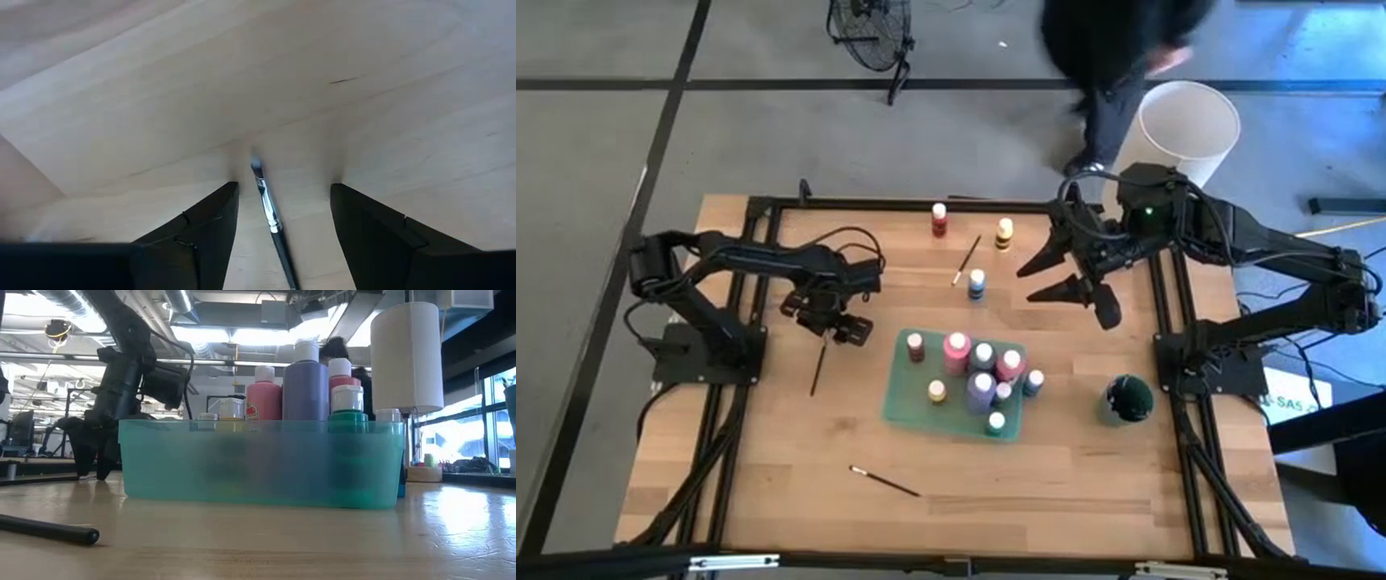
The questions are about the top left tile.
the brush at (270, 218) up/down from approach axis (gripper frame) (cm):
0.6 down
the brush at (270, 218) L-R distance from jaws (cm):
0.6 left
